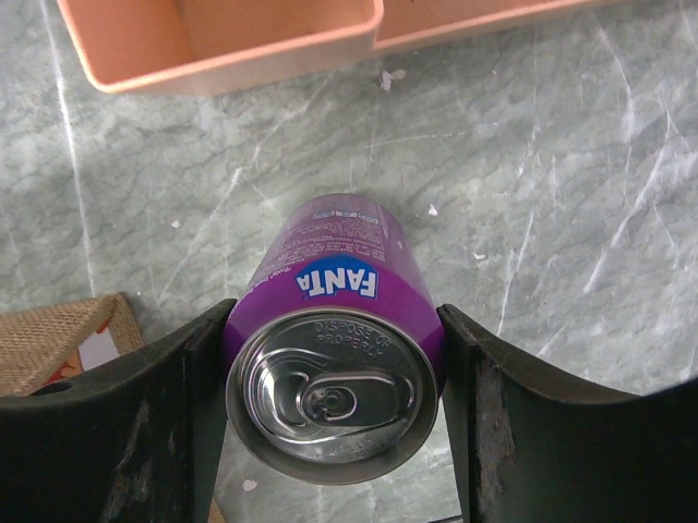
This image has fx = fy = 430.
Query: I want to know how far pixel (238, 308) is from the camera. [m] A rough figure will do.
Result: Roughly 0.11 meters
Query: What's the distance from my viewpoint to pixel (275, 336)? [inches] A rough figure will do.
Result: Roughly 4 inches
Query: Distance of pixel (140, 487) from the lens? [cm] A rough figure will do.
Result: Roughly 8 centimeters
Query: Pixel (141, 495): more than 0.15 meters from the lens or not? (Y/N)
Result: N
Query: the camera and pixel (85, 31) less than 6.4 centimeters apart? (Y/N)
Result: N
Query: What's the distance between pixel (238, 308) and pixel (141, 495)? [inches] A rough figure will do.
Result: Roughly 2 inches
